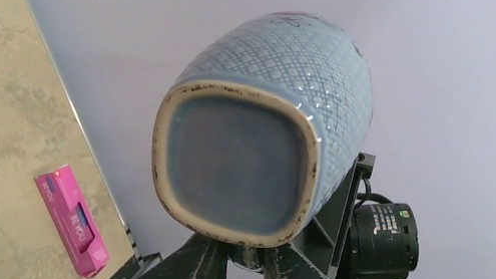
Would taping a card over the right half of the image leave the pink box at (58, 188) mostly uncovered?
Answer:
yes
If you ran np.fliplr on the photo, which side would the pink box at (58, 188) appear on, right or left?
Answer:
right
